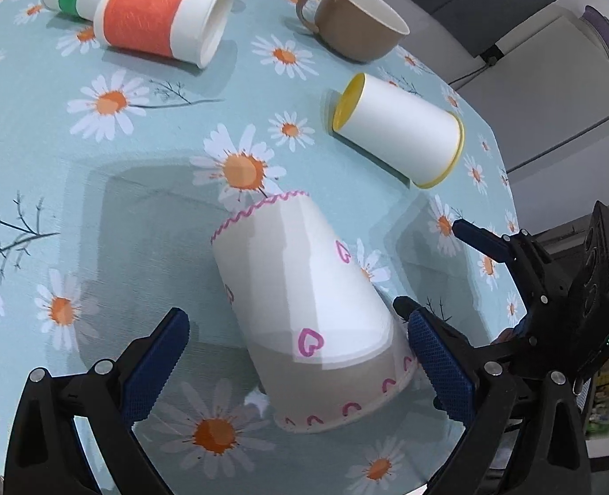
The spot at pixel <494, 174> — depth, in cm? Digits only.

38.2

Distance of the spot at pixel <395, 347> relative to the spot at pixel <494, 174>, in cm? Digits only.

44.3

Is the spot at pixel <257, 453> farther from the camera than the spot at pixel <156, 361>, or is it the other way around?

spot at pixel <257, 453>

camera to the spot at pixel <395, 347> longer than camera to the spot at pixel <528, 199>?

no

Compute the depth of the spot at pixel <206, 174> in camera coordinates. Give it in cm. Digits only.

14.8

How far does the camera sit from the spot at pixel <390, 13>, in cm? Digits only.

22.0

How far apart are the spot at pixel <390, 13> and the spot at pixel <528, 199> in real space, point to point, in cm? Digits only.

78.1

What distance is there between the spot at pixel <156, 361> and the spot at pixel <257, 453>, in cm? Digits only.

9.3

